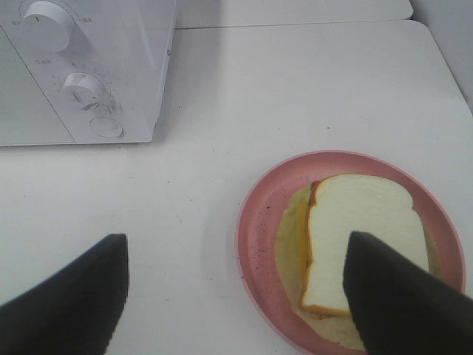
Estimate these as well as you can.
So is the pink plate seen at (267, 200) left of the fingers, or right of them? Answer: Right
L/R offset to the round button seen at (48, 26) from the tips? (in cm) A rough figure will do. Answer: Left 15 centimeters
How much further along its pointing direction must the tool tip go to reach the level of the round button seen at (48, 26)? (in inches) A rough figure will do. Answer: 9 inches
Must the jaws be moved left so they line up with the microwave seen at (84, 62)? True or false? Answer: True
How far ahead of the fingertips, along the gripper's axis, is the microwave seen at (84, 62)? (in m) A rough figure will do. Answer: 0.26 meters
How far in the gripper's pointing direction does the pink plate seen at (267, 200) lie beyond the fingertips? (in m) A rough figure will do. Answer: 0.25 meters
